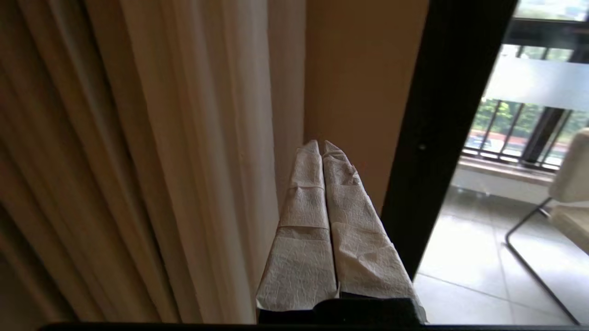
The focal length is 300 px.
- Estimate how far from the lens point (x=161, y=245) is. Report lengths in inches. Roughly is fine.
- around 22 in
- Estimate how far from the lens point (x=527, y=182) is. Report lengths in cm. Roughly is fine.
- around 183 cm
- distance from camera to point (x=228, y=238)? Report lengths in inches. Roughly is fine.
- around 19 in
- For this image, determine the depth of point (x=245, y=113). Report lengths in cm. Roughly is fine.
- around 38 cm
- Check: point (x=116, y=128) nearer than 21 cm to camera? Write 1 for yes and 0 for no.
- 0
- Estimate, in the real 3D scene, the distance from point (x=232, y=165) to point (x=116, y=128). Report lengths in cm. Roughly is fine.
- around 20 cm
